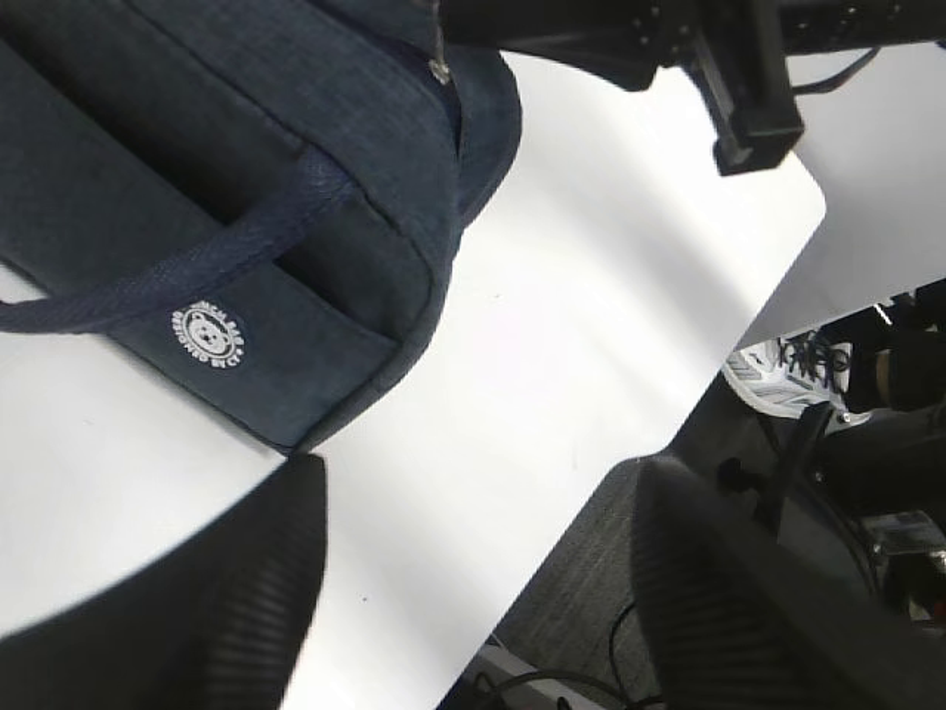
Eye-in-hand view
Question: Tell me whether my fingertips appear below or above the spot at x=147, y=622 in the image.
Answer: above

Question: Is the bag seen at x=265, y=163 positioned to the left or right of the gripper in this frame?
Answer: left

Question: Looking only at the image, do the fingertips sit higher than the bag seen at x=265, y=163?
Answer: no

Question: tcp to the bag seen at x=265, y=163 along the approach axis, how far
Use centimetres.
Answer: roughly 12.5 centimetres

